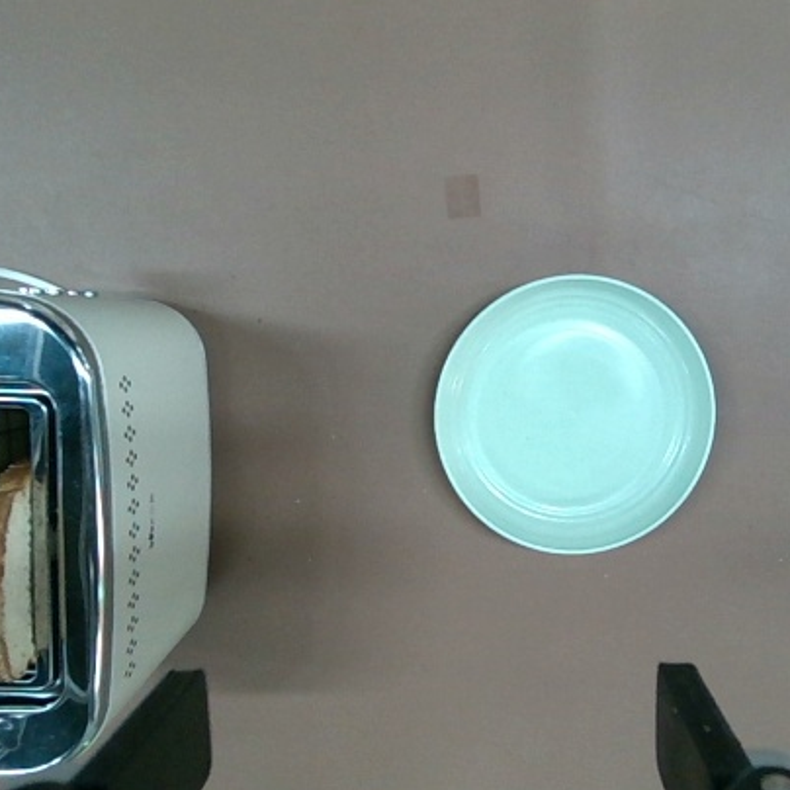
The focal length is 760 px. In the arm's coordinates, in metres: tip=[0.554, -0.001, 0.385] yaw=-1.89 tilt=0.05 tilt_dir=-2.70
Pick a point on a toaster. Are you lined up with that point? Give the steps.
Toaster: at (151, 487)
Where the gripper would land: (454, 422)
Gap right in the picture ≈ -0.170 m
Gap up in the picture ≈ -0.016 m
Picture right, in the arm's axes = (cos(yaw), sin(yaw)) = (cos(-1.89), sin(-1.89)) = (-0.314, -0.949)
Picture up, in the arm's axes = (-sin(yaw), cos(yaw)) = (0.949, -0.314)
Move = gap right · picture right + gap up · picture up = -0.170 · (-0.314, -0.949) + (-0.016) · (0.949, -0.314) = (0.038, 0.166) m
Target = tip + move = (0.554, -0.001) + (0.038, 0.166) = (0.592, 0.165) m
Length of the move = √(0.038² + 0.166²) = 0.170 m
Lined up (within 0.02 m)? 0.170 ≥ 0.02, so no
